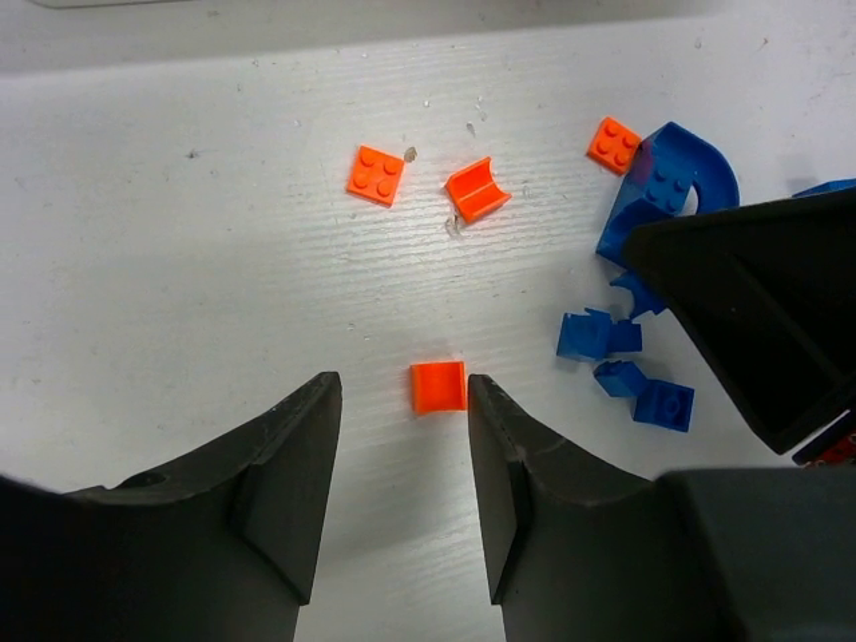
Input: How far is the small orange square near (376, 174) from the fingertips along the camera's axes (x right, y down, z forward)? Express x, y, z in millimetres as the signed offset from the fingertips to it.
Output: [-12, -67, 25]
